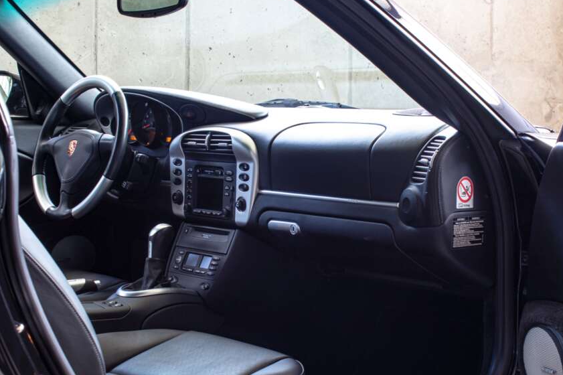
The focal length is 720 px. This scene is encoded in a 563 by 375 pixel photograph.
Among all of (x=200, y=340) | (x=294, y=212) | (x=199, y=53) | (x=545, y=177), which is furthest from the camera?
(x=199, y=53)

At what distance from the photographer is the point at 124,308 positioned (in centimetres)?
212

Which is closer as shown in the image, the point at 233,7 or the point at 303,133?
the point at 303,133

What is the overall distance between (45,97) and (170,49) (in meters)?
4.96

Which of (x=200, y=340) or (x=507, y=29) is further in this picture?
(x=507, y=29)

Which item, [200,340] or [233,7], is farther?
[233,7]

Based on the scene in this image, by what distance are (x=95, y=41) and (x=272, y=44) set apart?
186cm

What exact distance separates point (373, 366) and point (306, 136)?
76 centimetres

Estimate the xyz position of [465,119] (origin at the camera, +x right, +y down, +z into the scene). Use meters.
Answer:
(0.42, -0.15, 1.62)

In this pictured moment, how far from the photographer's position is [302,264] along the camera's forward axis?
2.42 m

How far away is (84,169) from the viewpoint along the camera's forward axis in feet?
7.90

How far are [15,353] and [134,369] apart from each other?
90cm

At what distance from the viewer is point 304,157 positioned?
2104mm

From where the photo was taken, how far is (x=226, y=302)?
238 centimetres

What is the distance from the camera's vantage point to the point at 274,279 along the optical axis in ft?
7.97

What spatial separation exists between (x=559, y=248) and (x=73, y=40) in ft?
19.7

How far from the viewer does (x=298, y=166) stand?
6.96 feet

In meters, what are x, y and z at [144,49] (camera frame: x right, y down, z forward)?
(-1.44, -1.45, 7.60)

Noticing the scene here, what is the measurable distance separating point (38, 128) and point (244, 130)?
0.94m

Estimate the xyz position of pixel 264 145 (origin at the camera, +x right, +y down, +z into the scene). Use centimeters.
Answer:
(-5, -13, 225)

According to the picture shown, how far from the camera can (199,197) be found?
8.13 feet

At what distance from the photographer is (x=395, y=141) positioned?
1858mm

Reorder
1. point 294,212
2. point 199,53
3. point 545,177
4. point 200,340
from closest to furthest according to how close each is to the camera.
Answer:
point 545,177
point 200,340
point 294,212
point 199,53
